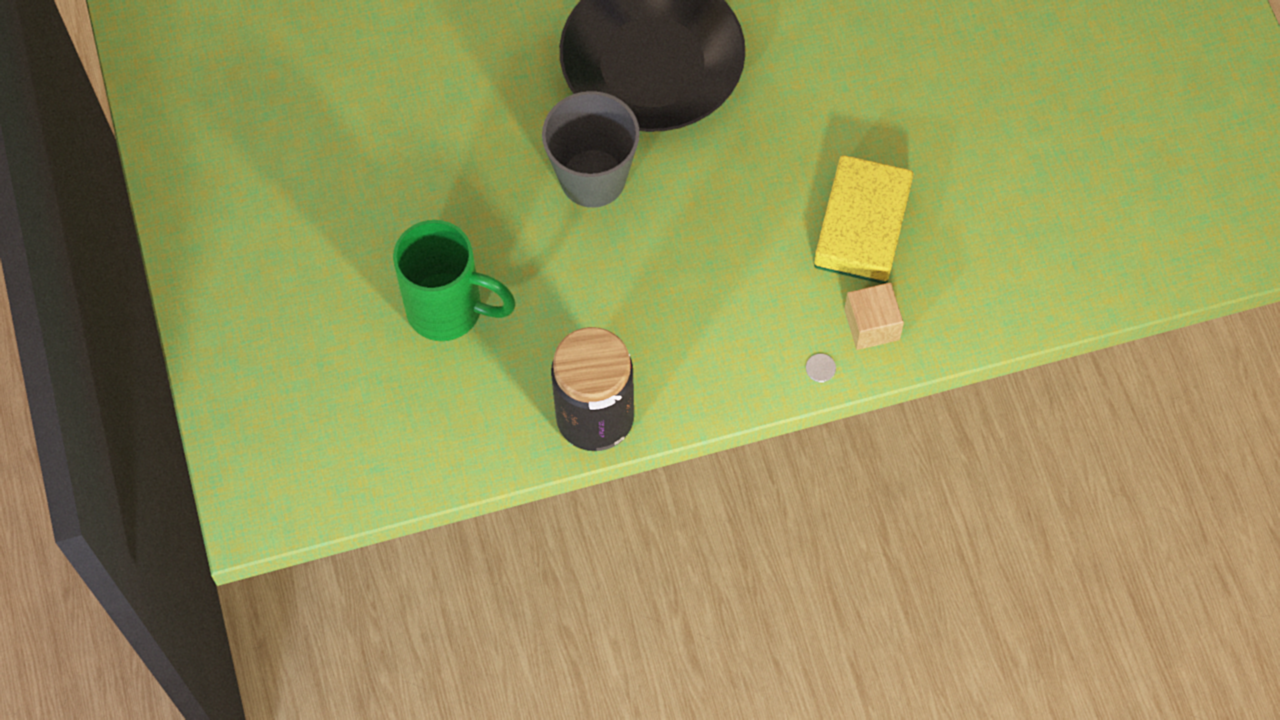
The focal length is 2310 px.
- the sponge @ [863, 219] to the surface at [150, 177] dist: 2.1ft.
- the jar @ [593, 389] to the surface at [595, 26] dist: 1.4ft.
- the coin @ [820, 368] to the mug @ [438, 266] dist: 1.1ft.
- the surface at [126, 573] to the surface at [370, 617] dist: 2.3ft.
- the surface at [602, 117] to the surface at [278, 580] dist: 2.8ft.
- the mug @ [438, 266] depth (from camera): 6.5ft.
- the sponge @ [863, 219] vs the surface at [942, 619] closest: The sponge @ [863, 219].
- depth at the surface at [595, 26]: 6.8ft.
